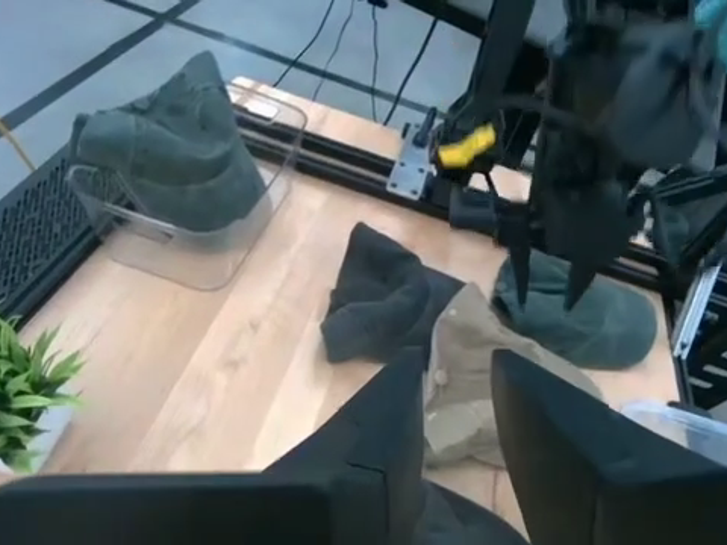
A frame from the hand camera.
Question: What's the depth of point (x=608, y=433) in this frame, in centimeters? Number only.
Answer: 6.3

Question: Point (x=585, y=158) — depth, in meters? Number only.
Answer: 0.315

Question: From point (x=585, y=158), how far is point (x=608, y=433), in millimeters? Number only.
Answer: 294

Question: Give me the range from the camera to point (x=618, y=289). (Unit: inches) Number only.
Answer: 24.8

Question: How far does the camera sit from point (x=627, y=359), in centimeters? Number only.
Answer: 58.5

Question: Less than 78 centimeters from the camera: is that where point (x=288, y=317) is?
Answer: Yes.

